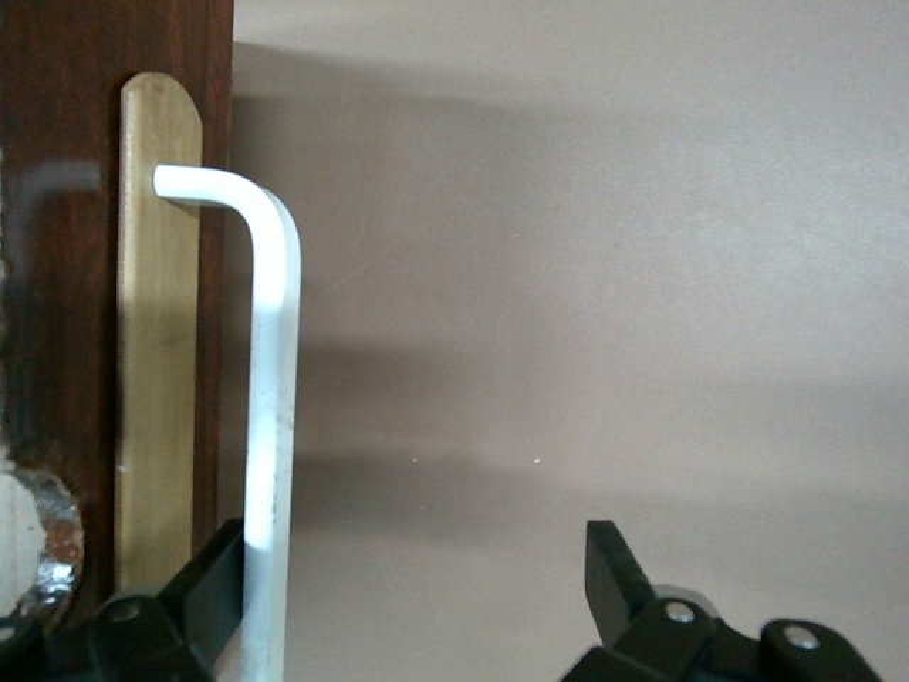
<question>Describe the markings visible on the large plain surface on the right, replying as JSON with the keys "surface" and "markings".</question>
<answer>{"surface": "greyish-beige, mostly plain", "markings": "a few tiny white specks"}</answer>
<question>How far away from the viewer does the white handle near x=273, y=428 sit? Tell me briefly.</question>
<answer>Roughly 129 millimeters from the viewpoint.</answer>
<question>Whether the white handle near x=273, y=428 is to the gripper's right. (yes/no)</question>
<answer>no</answer>
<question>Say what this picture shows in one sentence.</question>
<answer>It shows a robot gripper's black fingers near a white handle mounted on wood, in front of a plain greyish-beige surface.</answer>
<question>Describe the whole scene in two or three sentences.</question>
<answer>A white bar handle is attached to a light wooden strip on a dark reddish-brown wooden surface at the left. Two black gripper fingers reach in from the bottom of the frame, one on the left near the handle and one on the right. The rest of the view is a plain, greyish-beige surface with soft shadows across it.</answer>
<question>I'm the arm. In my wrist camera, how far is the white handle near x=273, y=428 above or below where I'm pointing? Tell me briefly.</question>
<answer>Around 46 millimeters up, I think.</answer>
